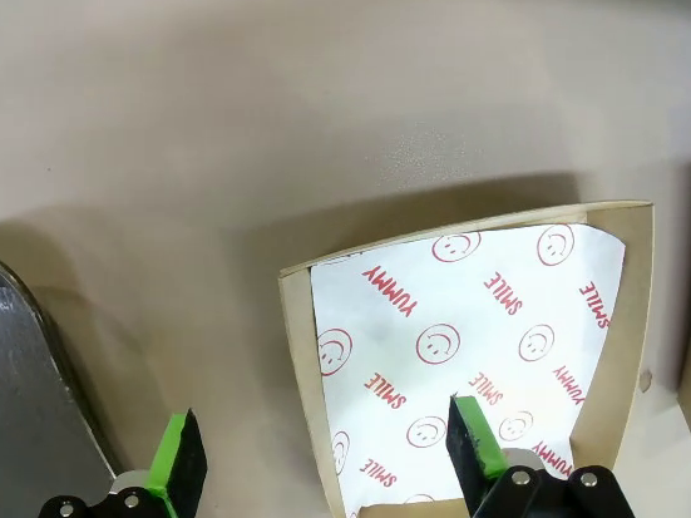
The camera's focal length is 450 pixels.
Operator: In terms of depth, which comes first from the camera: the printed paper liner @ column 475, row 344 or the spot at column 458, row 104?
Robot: the spot at column 458, row 104
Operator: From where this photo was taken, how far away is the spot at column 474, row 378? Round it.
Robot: around 18 centimeters
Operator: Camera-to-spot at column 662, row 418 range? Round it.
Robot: around 21 centimeters
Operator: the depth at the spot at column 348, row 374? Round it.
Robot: around 17 centimeters
